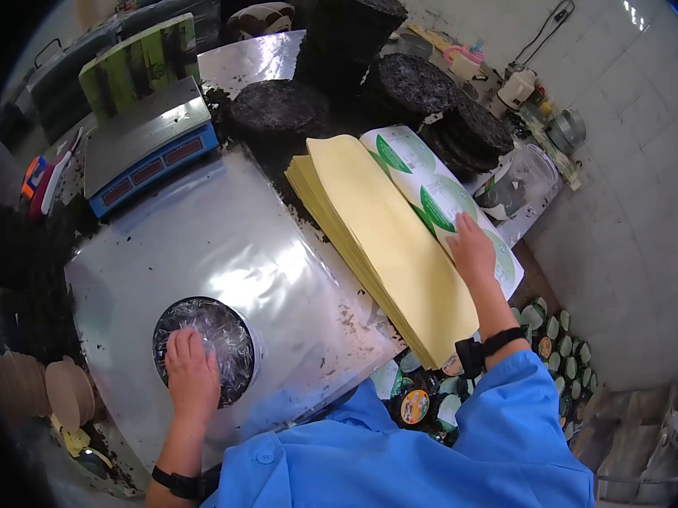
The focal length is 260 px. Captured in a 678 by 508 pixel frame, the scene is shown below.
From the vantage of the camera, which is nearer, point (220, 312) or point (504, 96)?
point (220, 312)

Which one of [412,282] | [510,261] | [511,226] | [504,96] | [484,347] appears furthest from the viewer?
[504,96]

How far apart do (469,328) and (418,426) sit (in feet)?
2.034

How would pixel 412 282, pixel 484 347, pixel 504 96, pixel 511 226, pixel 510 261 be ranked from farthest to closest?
pixel 504 96 > pixel 511 226 > pixel 510 261 > pixel 412 282 > pixel 484 347

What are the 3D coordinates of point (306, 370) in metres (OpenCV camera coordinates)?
(-0.060, 0.201, 0.418)

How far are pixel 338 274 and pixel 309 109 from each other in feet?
1.211

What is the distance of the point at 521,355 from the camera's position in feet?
0.927

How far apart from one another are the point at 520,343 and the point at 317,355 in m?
0.333

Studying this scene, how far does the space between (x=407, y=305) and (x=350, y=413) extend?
8.90 inches

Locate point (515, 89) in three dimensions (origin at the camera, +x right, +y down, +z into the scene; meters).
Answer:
(0.818, -0.796, 0.841)

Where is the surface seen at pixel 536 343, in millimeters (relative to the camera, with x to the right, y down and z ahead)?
(1107, 513, 1100)

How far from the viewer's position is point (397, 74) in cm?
49.8

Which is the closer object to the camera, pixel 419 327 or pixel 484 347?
pixel 484 347

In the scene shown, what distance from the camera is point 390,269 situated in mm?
444

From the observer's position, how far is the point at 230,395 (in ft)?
1.099

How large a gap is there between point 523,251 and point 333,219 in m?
1.586

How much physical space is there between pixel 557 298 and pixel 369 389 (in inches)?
62.90

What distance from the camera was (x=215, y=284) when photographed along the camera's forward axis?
44.6 cm

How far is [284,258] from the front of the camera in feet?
1.555

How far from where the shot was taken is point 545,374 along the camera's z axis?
24.4 cm

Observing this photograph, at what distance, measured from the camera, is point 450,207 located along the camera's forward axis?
0.519 metres

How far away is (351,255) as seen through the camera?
1.537 feet

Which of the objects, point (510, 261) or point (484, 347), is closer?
point (484, 347)
